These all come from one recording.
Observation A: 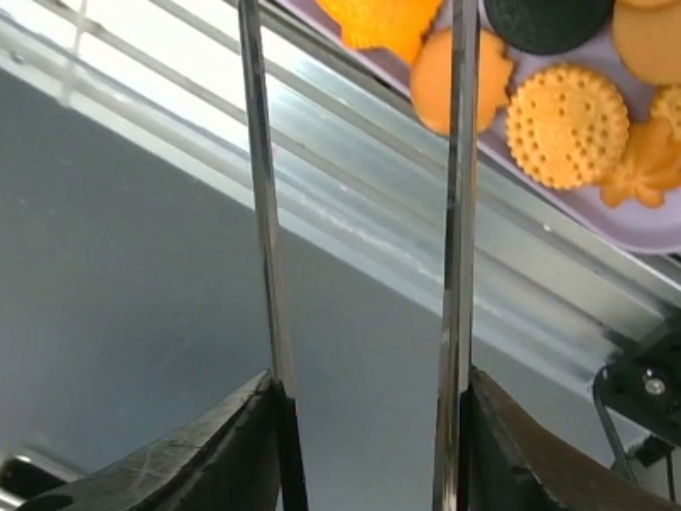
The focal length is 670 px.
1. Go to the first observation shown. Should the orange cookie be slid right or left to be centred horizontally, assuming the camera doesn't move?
left
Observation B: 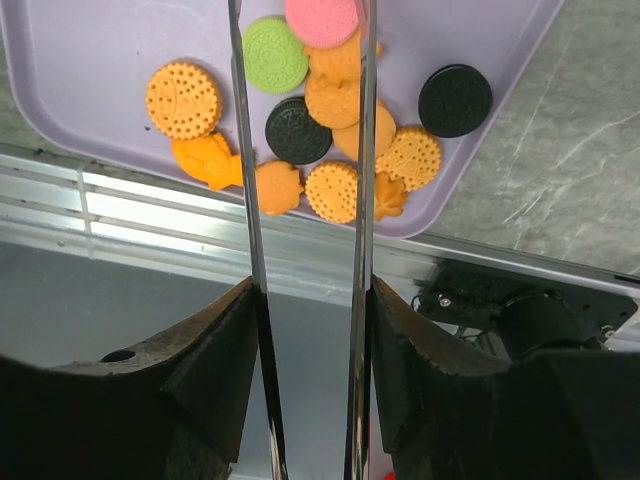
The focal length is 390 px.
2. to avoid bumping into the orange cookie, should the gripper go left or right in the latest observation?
right
